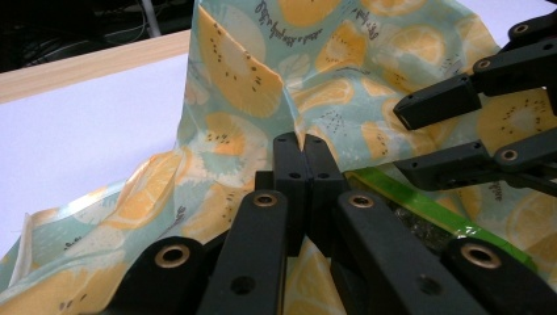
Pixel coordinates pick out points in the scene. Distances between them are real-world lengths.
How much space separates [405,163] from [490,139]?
0.214ft

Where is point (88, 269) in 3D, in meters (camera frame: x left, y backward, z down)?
(0.080, -0.119, 0.047)

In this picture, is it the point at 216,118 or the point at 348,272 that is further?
the point at 216,118

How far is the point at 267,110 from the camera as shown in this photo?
0.128 m

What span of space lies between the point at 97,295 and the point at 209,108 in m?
0.098

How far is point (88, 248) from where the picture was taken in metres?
0.133

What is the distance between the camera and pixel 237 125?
0.488ft

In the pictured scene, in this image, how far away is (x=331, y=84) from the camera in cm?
17.8

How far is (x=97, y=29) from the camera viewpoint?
1.362 meters

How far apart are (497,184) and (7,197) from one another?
315mm

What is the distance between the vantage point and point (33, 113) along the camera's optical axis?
0.249 meters

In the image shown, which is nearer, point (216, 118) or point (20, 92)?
point (216, 118)

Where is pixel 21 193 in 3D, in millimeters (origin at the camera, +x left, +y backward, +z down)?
(178, -196, 25)

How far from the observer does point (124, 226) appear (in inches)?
5.65

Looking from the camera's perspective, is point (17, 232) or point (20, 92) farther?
point (20, 92)

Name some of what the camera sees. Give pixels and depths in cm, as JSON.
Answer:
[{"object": "fruit-print cloth", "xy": [329, 72], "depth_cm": 18.6}]

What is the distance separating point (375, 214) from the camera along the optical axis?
0.226 feet
